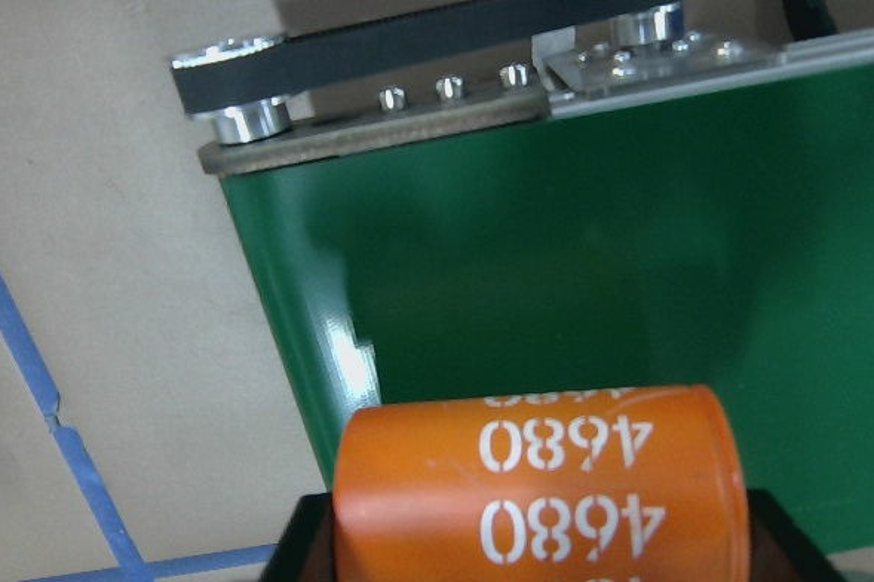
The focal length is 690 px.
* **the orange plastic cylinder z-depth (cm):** 12.9
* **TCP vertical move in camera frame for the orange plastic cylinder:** up
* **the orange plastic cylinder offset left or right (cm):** right 0.9
